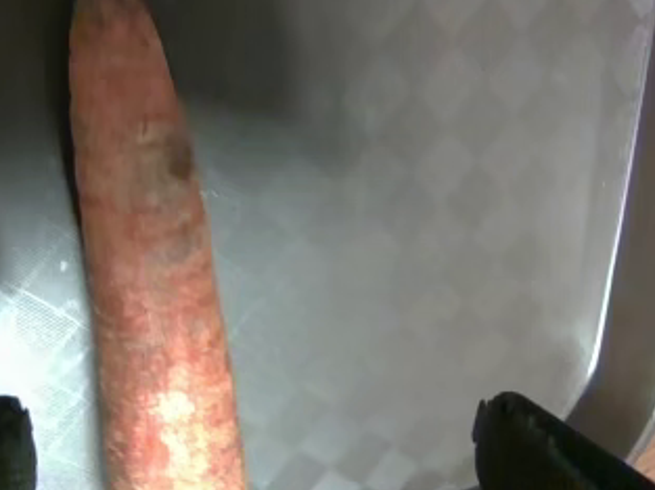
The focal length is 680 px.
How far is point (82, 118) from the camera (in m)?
0.100
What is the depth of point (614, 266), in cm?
17.7
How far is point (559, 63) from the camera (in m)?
0.149
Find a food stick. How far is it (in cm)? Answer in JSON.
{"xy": [151, 273], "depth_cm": 10.5}
